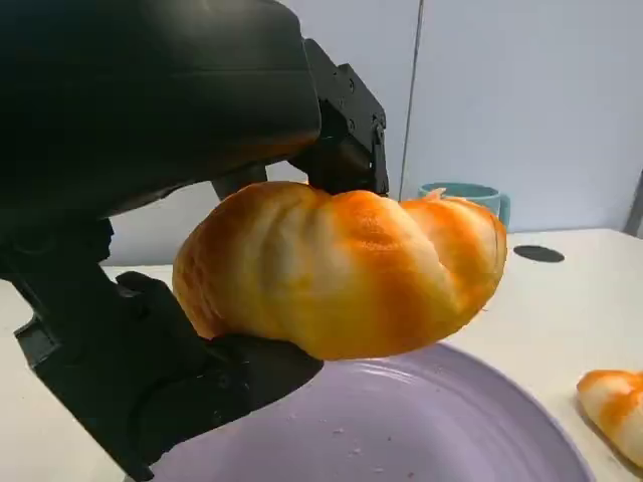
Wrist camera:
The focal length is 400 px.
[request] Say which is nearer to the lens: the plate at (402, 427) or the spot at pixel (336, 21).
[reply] The plate at (402, 427).
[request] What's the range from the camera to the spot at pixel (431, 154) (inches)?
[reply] Close to 20.9 in.
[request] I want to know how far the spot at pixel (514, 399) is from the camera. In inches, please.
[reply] Around 9.3 in.
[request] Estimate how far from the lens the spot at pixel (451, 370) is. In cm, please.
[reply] I'd estimate 26.9 cm.
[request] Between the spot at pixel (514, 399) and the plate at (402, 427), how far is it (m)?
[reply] About 0.070 m.
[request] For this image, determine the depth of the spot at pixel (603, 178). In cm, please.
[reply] 64.2 cm, roughly.
